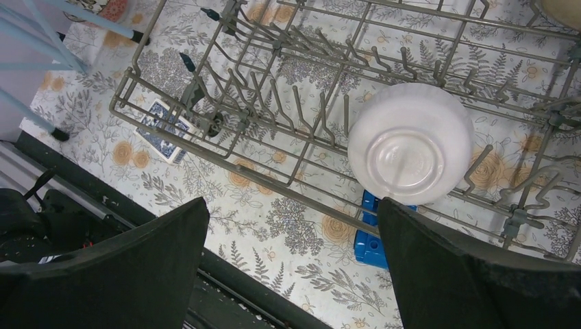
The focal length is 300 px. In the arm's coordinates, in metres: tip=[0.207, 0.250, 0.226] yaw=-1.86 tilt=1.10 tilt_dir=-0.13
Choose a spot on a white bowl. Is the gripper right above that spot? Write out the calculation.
White bowl: at (412, 129)
Going straight down, the gripper lands at: (348, 217)
Error right in the picture ≈ 0.068 m
Error up in the picture ≈ 0.061 m
Picture right, in the arm's axes = (cos(yaw), sin(yaw)) = (cos(-1.86), sin(-1.86)) = (-0.285, -0.958)
Picture up, in the arm's axes = (-sin(yaw), cos(yaw)) = (0.958, -0.285)
Move = error right × picture right + error up × picture up = 0.068 × (-0.285, -0.958) + 0.061 × (0.958, -0.285) = (0.039, -0.083) m
Goal = tip + move = (0.207, 0.250) + (0.039, -0.083) = (0.246, 0.167) m
Distance to move = √(0.039² + (-0.083)²) = 0.092 m
Lined up (within 0.02 m)? 0.092 ≥ 0.02, so no
